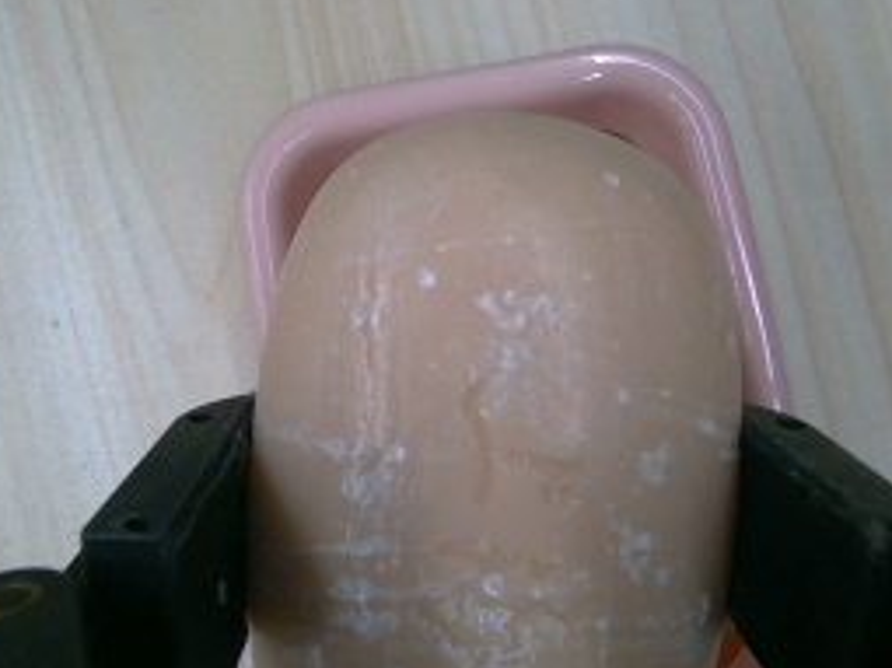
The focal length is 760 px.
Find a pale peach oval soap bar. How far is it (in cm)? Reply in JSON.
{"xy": [494, 473], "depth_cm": 6.9}
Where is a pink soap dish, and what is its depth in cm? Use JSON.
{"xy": [613, 85], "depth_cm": 13.1}
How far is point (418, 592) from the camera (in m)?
0.070
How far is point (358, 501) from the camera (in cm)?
7.1
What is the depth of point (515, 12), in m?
0.165
